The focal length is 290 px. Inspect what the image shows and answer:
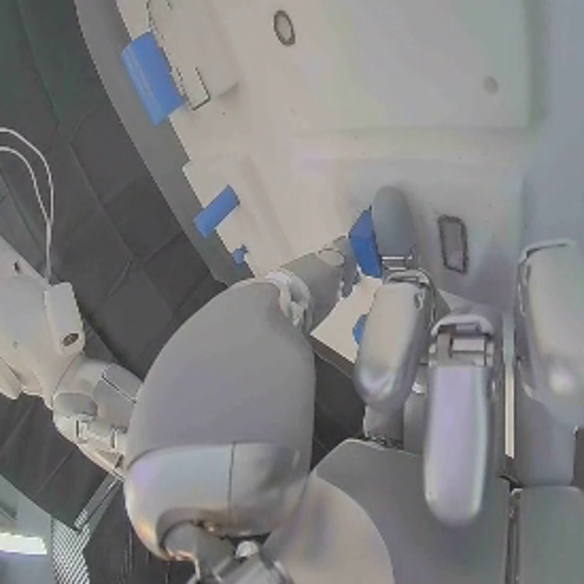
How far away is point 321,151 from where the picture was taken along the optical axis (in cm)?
13.7

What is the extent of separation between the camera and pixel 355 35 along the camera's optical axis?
80 mm

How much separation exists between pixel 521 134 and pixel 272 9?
10.5 centimetres

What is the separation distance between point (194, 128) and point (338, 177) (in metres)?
0.18

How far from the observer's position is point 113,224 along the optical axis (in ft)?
3.14

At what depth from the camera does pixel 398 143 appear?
100 millimetres

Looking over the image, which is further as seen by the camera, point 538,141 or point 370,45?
point 370,45

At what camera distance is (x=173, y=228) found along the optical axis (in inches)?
43.91

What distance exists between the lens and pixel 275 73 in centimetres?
12.4

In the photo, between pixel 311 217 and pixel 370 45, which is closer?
pixel 370 45

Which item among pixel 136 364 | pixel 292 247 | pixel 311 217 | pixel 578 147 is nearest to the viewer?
pixel 578 147

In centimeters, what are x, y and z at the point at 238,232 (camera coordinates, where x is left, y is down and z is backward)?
(5.4, -4.7, -28.4)

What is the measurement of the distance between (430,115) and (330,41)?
0.04 meters

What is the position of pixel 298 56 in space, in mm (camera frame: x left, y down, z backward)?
(1, -79, -106)

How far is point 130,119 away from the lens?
47.0 cm

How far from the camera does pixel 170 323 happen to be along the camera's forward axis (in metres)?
1.19

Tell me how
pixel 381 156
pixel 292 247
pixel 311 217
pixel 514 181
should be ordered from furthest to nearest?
pixel 292 247 → pixel 311 217 → pixel 381 156 → pixel 514 181

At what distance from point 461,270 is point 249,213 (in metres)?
0.17

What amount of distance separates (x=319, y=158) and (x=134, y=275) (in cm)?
111.4

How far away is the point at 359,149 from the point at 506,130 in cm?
6.3

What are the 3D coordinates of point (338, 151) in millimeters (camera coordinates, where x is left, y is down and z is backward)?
(-21, -53, -128)

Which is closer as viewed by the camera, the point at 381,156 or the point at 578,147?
the point at 578,147

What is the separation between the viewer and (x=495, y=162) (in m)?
0.07
